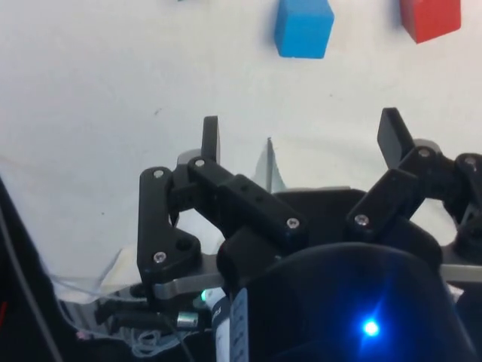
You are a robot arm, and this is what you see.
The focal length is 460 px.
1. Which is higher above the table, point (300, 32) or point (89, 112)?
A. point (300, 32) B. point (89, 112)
A.
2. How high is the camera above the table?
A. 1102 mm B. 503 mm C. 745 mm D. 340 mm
B.
